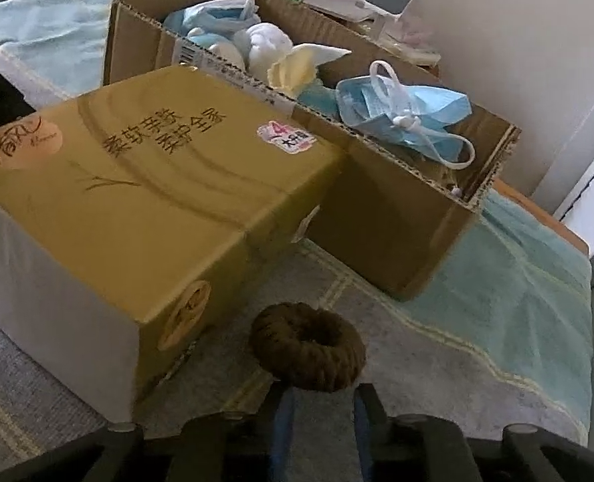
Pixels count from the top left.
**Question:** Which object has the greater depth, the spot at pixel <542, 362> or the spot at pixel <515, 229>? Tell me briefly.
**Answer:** Looks like the spot at pixel <515, 229>.

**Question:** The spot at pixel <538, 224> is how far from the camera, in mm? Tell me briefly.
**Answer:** 358 mm or so.

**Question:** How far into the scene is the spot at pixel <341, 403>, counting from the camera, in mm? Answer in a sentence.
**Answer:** That's 178 mm.

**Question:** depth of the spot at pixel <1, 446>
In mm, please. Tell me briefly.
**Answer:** Depth: 127 mm.

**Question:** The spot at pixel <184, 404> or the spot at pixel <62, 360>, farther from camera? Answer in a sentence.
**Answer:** The spot at pixel <184, 404> is farther.

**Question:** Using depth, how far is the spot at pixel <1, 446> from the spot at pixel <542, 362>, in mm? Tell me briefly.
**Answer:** Roughly 246 mm in a straight line.

